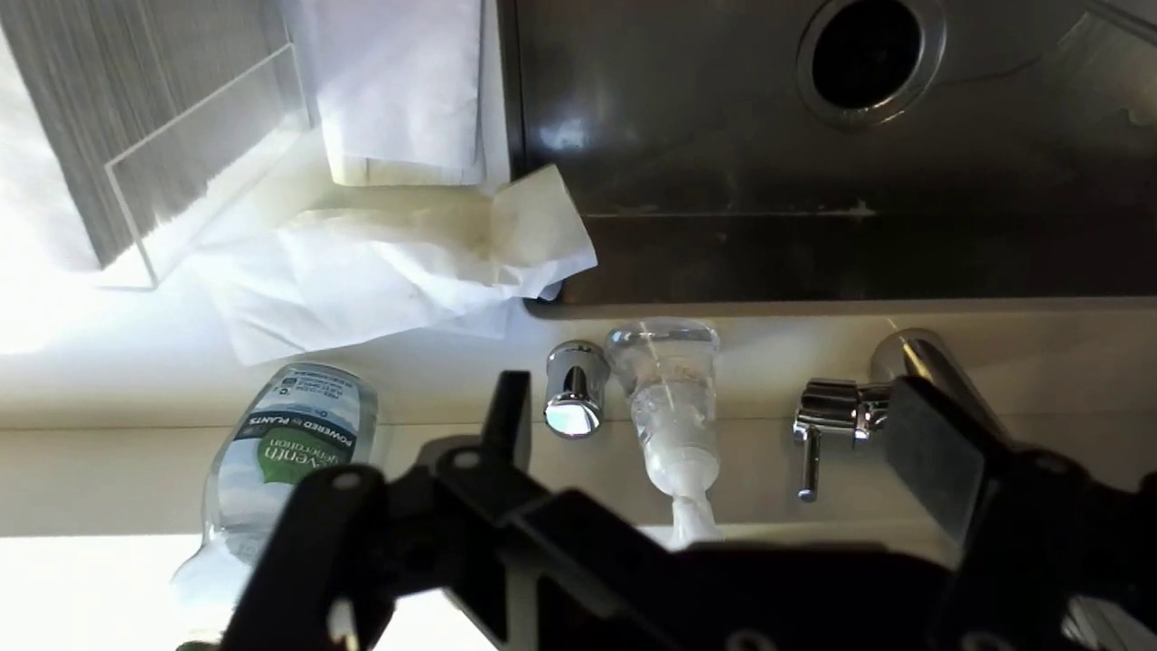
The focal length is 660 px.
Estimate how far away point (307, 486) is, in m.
0.11
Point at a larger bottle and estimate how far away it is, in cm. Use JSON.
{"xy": [303, 430], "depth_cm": 43.3}
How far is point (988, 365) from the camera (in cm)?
49.8
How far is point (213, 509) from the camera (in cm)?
38.4
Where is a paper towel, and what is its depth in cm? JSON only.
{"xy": [351, 277], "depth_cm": 39.5}
